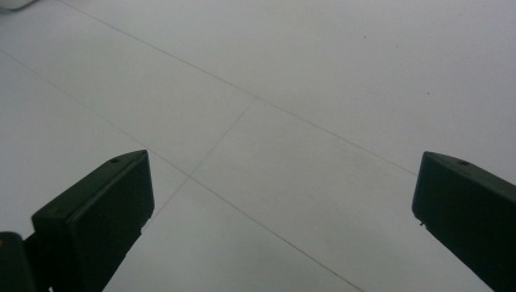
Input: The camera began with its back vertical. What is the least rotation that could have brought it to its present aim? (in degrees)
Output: 60
